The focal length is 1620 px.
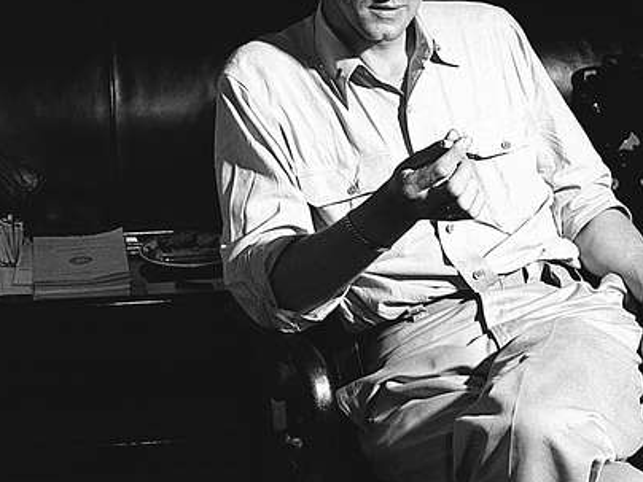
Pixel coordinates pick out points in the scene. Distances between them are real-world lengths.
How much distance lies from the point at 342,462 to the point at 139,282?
98 centimetres

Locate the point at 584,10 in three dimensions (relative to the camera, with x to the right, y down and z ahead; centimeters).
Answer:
(64, -56, 391)

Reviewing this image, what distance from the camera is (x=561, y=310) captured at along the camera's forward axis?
2.30 m

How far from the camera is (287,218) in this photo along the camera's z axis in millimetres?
2243

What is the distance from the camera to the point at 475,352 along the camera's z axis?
2.24 metres

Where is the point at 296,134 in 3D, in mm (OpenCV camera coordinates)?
(-35, -153, 2337)

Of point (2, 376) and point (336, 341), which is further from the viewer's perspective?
point (2, 376)

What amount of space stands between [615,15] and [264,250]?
6.45 feet

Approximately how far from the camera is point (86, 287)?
3.09m

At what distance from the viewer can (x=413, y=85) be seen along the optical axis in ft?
7.74

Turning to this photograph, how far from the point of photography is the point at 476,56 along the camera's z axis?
245 centimetres

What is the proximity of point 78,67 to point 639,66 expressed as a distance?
131 cm

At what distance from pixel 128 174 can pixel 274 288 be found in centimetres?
161

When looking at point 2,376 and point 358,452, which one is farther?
point 2,376

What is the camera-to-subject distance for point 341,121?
7.74 ft

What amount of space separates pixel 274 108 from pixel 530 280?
45 centimetres

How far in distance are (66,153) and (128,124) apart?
0.15m

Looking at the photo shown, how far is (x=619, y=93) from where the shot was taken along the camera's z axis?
12.3 feet

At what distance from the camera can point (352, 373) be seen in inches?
94.0

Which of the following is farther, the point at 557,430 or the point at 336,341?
the point at 336,341

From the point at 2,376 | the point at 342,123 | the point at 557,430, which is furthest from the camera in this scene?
the point at 2,376

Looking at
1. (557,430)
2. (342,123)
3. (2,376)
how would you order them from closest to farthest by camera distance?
(557,430) < (342,123) < (2,376)

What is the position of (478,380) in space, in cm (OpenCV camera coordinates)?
(21, 19, 220)
